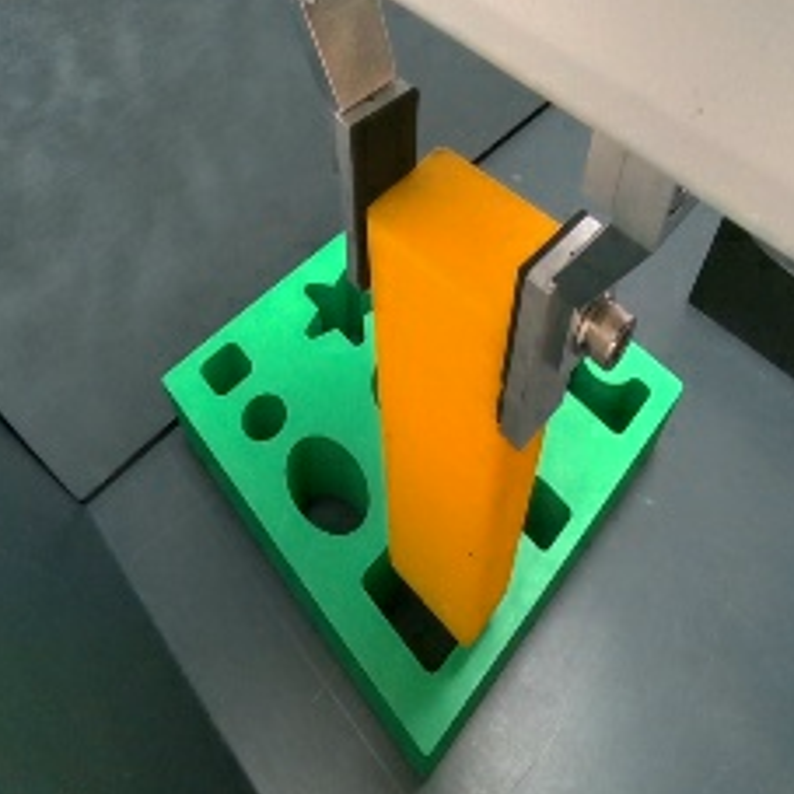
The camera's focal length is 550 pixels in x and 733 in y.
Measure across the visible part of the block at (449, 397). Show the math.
Physical size ~ 15.3 cm
Edge pixels: (432, 611), (468, 161)
Apparent size = sqrt((468 - 432)**2 + (611 - 161)**2) = 451 px
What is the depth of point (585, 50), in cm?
7.0
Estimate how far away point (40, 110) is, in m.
0.33
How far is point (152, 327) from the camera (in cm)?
36.8
